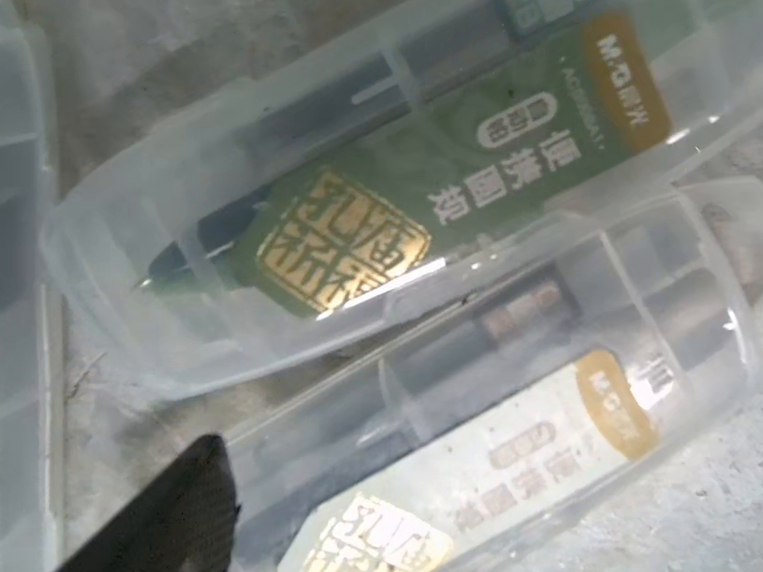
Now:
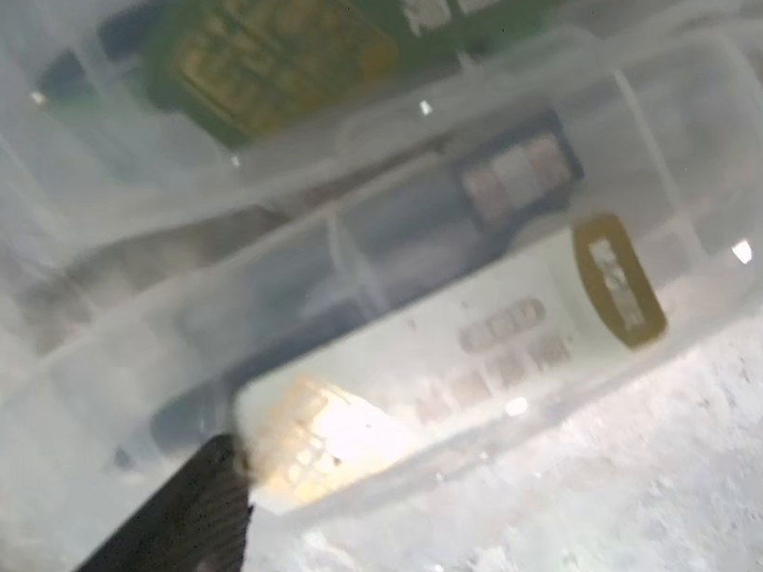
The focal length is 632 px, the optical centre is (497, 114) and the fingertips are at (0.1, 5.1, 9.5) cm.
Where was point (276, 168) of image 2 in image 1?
[337, 328]
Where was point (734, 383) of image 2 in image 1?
[726, 473]
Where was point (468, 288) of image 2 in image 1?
[493, 416]
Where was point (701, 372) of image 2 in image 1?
[697, 465]
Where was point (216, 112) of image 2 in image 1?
[291, 292]
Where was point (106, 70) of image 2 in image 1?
[201, 258]
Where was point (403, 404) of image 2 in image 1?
[444, 516]
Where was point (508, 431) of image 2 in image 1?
[535, 532]
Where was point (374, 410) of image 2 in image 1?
[420, 522]
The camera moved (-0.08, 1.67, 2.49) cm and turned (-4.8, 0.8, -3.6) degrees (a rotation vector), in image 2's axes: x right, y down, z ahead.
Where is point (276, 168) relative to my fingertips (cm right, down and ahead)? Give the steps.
Match in image 1: (337, 328)
Lens distortion: small, but non-square pixels can throw off triangulation
Estimated depth: about 9.2 cm
Right of the camera = (x - centre x) * depth / focal length = (276 - 497) * 9.2 / 632 = -3.2 cm
Down from the camera = (y - centre y) * depth / focal length = (168 - 114) * 9.2 / 632 = 0.8 cm
From the fingertips = (right, down, depth) - fingertips = (-3.2, 0.8, 9.2) - (0.1, 5.1, 9.5) = (-3.3, -4.3, -0.3) cm
Between the fingers? no
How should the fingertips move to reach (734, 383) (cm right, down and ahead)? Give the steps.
Match in image 1: (726, 473)
Lens distortion: small
Without the rotation = (726, 473) rotated by (4.8, -0.8, 3.6) degrees = (686, 417)
Parallax in x = 686 - 734 = -48 px
Pixels from centre = 686 - 497 = 189 px
Depth = (focal length * move right - pixels from centre * move ahead) / parallax = (632 * (-0.08) - 189 * 2.49) / (-48) = (-50.56 - 470.61) / (-48) = -521.17 / (-48) = 10.9 cm
Right of the camera: about 4.1 cm
Down from the camera: about 4.3 cm
From the fingertips = (right, down, depth) - fingertips = (4.1, 4.3, 10.9) - (0.1, 5.1, 9.5) = (4.0, -0.8, 1.4) cm
Between the fingers? no
